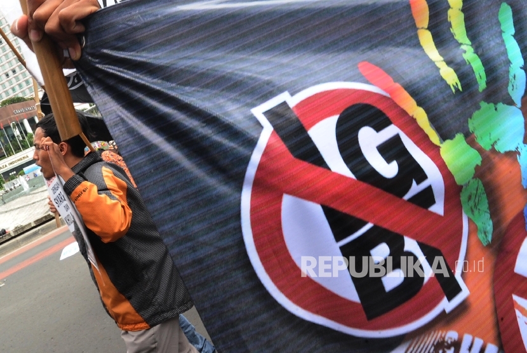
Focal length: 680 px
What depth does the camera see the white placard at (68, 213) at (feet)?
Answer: The depth is 8.3 ft.
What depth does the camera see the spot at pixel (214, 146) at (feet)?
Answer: The depth is 6.9 ft.
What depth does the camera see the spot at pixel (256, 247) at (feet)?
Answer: The depth is 6.8 ft.
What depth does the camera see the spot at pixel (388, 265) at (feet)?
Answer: The depth is 7.1 ft.
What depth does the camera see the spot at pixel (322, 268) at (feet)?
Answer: The depth is 6.9 ft.
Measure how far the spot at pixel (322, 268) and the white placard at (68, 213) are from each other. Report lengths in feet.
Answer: roughly 3.3 ft
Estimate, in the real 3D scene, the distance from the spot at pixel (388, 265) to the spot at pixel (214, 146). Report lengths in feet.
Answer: That's roughly 2.2 ft.
